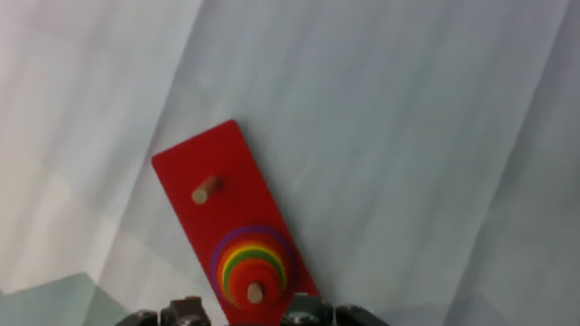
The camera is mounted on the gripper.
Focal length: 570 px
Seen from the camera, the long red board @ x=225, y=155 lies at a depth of 35.1 centimeters.
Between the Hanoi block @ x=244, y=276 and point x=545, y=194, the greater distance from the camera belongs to point x=545, y=194.
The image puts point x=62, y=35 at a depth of 34.9 centimeters.
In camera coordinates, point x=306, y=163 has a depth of 36.5 centimeters.
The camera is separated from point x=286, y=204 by 36.6 centimeters.
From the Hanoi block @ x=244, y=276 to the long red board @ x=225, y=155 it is 8.0 centimeters.
